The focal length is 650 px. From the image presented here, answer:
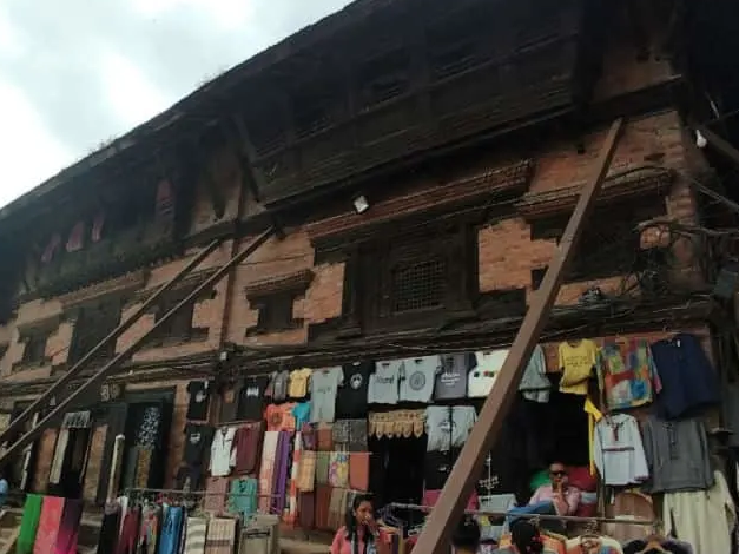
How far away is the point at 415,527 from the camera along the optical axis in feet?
28.5

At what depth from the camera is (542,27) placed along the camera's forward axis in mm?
10178

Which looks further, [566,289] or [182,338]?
[182,338]

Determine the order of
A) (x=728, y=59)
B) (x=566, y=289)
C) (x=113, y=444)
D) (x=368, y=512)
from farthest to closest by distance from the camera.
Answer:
(x=113, y=444) → (x=728, y=59) → (x=566, y=289) → (x=368, y=512)

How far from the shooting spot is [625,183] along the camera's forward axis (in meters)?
9.44

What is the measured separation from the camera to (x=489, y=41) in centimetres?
1066

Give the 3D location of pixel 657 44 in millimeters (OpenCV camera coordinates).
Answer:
(4071, -3310, 9928)

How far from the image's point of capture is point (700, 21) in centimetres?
1070

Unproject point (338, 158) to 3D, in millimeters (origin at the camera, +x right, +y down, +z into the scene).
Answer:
(-603, -2205, 12321)

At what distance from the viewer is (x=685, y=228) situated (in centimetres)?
840

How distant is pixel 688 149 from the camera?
9.53 meters

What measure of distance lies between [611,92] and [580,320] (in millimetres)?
3546

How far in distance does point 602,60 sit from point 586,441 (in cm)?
567

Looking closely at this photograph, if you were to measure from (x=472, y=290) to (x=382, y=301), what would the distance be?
69.7 inches

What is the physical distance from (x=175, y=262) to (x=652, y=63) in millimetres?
10859

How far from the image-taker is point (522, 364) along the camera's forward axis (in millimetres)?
4640

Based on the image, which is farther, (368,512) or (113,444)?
(113,444)

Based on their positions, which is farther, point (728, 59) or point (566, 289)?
point (728, 59)

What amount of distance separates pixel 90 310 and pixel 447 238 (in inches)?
448

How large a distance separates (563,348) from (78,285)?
14.4 meters

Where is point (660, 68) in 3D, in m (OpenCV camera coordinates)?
(4.08, -2.93, 9.82)

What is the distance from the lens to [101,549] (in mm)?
10493

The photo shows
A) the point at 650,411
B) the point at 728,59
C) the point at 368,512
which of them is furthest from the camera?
the point at 728,59
